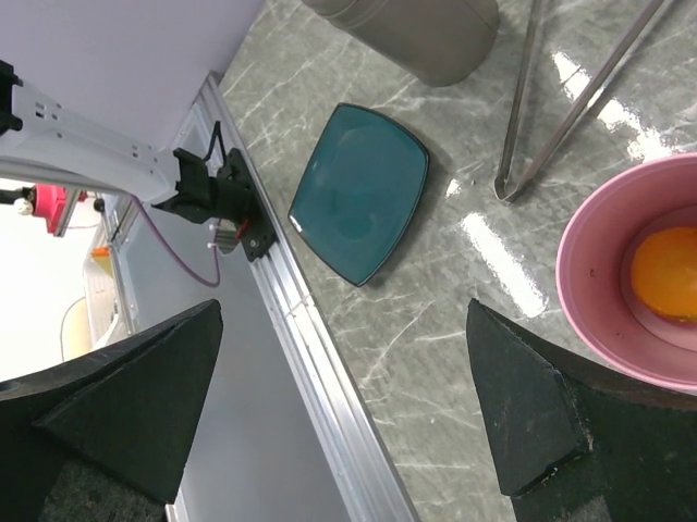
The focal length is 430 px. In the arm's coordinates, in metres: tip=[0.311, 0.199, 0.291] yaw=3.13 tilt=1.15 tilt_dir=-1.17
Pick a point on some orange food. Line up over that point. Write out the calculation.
Orange food: pixel (664, 265)
Spot straight below the gripper: (578, 308)
Gap right in the picture ~ 0.067 m
Gap up in the picture ~ 0.028 m
Picture right, in the arm's axes = (cos(yaw), sin(yaw)) = (cos(3.13), sin(3.13)) = (-1.000, 0.012)
Picture up, in the arm's axes = (-sin(yaw), cos(yaw)) = (-0.012, -1.000)
Move = gap right * picture right + gap up * picture up = 0.067 * (-1.000, 0.012) + 0.028 * (-0.012, -1.000) = (-0.067, -0.027) m
Target = tip + move = (0.311, 0.199) + (-0.067, -0.027) = (0.244, 0.172) m
Distance to move = sqrt((-0.067)**2 + (-0.027)**2) = 0.072 m
Lined up to begin with (within 0.02 m)? 0.072 >= 0.02, so no
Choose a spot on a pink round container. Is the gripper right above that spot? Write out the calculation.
Pink round container: pixel (651, 198)
Spot straight below the gripper: (578, 308)
Gap right in the picture ~ 0.069 m
Gap up in the picture ~ 0.063 m
Picture right, in the arm's axes = (cos(yaw), sin(yaw)) = (cos(3.13), sin(3.13)) = (-1.000, 0.012)
Picture up, in the arm's axes = (-sin(yaw), cos(yaw)) = (-0.012, -1.000)
Move = gap right * picture right + gap up * picture up = 0.069 * (-1.000, 0.012) + 0.063 * (-0.012, -1.000) = (-0.070, -0.062) m
Target = tip + move = (0.311, 0.199) + (-0.070, -0.062) = (0.241, 0.137) m
Distance to move = sqrt((-0.070)**2 + (-0.062)**2) = 0.094 m
Lined up (within 0.02 m)? 0.094 >= 0.02, so no
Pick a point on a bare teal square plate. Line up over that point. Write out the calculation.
Bare teal square plate: pixel (362, 184)
Spot straight below the gripper: (578, 308)
Gap right in the picture ~ -0.224 m
Gap up in the picture ~ 0.145 m
Picture right, in the arm's axes = (cos(yaw), sin(yaw)) = (cos(3.13), sin(3.13)) = (-1.000, 0.012)
Picture up, in the arm's axes = (-sin(yaw), cos(yaw)) = (-0.012, -1.000)
Move = gap right * picture right + gap up * picture up = -0.224 * (-1.000, 0.012) + 0.145 * (-0.012, -1.000) = (0.222, -0.148) m
Target = tip + move = (0.311, 0.199) + (0.222, -0.148) = (0.533, 0.051) m
Distance to move = sqrt(0.222**2 + (-0.148)**2) = 0.267 m
Lined up to begin with (within 0.02 m)? 0.267 >= 0.02, so no
